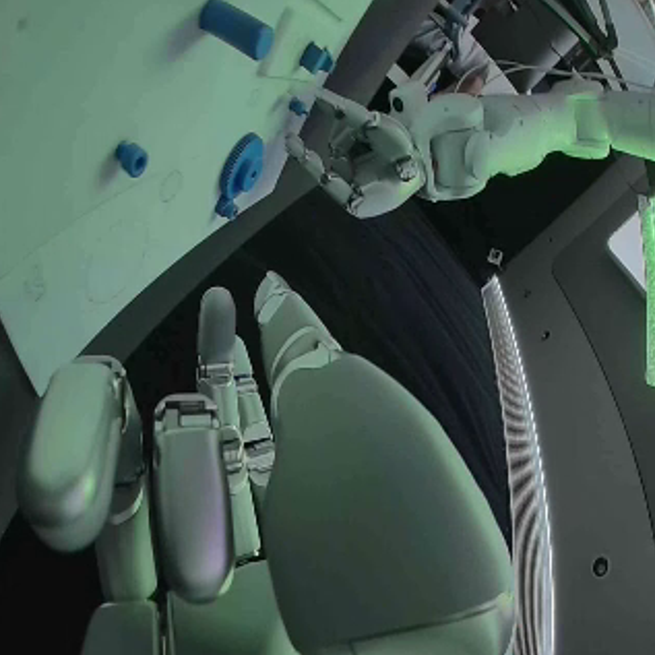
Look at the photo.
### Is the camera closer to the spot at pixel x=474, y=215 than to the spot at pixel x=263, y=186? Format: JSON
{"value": false}

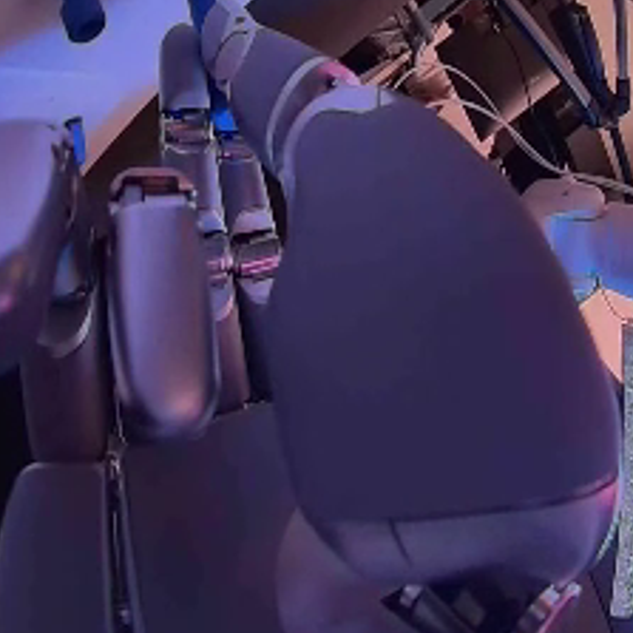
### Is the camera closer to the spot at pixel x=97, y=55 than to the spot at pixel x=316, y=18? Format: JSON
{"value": true}

